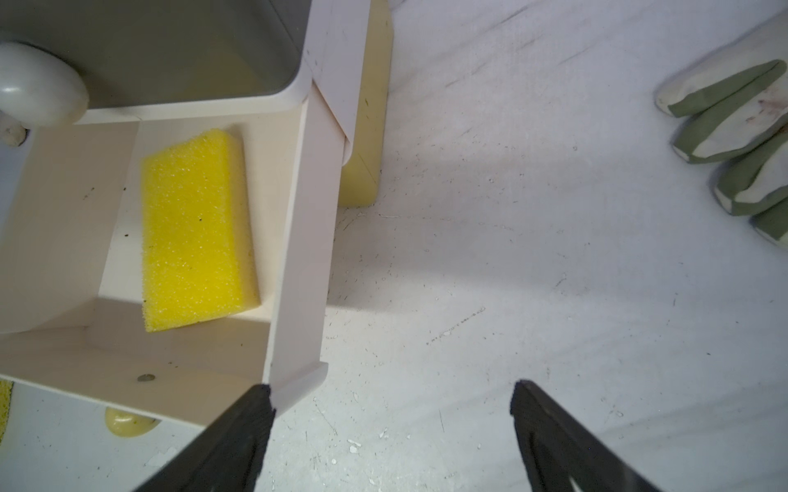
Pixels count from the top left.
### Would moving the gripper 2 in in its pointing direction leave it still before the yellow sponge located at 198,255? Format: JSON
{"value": true}

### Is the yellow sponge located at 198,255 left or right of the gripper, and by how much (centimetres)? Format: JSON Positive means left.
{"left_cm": 12.2}

